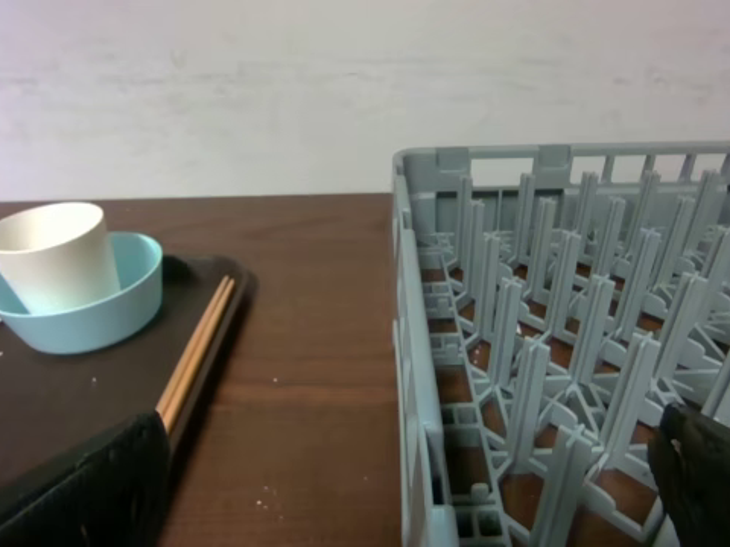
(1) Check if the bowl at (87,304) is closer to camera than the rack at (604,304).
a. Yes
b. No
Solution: b. No
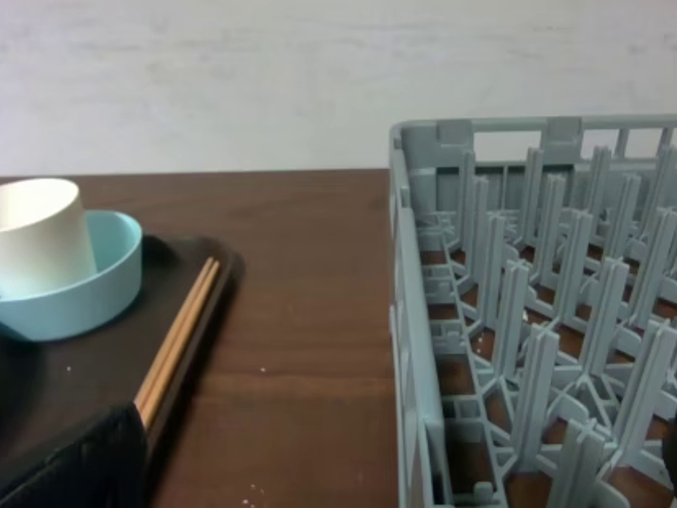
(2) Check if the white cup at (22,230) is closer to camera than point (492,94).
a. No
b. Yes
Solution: b. Yes
